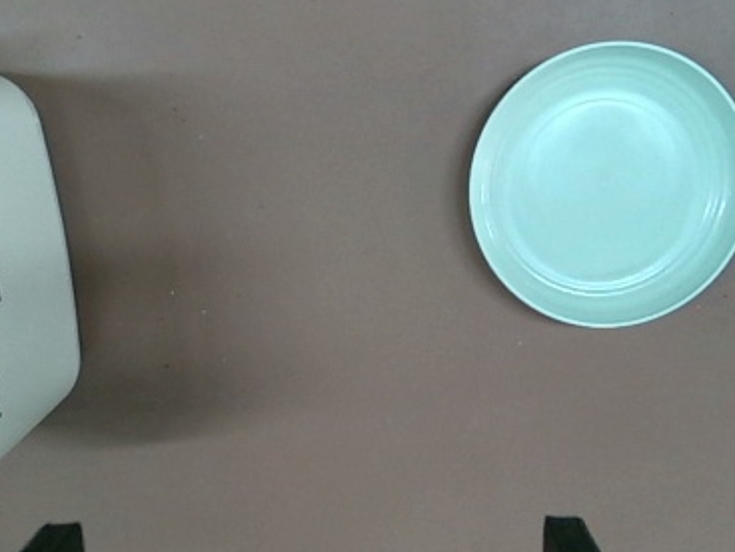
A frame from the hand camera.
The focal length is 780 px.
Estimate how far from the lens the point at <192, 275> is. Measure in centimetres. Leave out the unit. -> 57.2
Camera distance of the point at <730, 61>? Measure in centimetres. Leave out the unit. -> 53.7
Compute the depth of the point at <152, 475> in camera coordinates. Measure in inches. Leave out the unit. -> 23.9
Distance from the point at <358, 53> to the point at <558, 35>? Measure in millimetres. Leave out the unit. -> 140
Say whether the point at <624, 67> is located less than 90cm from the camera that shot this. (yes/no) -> yes
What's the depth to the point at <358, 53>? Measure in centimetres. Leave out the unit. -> 53.6
